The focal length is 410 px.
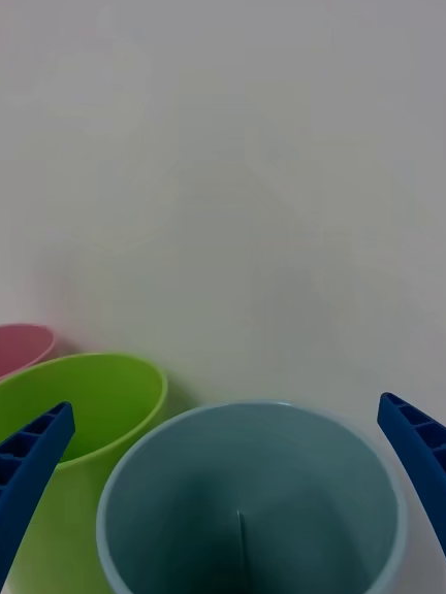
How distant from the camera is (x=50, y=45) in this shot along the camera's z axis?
34.8 centimetres

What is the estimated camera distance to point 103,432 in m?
0.411

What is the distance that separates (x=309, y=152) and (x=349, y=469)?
0.203 meters

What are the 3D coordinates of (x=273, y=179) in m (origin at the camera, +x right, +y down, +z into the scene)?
(0.033, -0.077, 0.267)

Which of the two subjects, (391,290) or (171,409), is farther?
(171,409)

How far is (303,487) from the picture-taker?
29.3 centimetres

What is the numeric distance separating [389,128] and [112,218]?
244mm

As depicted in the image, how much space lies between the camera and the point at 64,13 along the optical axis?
12.95 inches

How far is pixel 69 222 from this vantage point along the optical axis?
16.02 inches

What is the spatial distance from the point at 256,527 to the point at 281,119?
30.1 cm

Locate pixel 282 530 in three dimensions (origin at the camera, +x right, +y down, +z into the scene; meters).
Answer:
(0.046, 0.181, 0.313)

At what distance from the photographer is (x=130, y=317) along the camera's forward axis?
1.305ft

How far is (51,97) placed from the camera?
1.201 feet

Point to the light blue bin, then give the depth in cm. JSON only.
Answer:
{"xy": [248, 498], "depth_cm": 31.2}

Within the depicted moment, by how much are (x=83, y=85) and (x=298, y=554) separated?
0.418 metres

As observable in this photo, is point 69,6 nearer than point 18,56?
Yes

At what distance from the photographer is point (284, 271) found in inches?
11.14
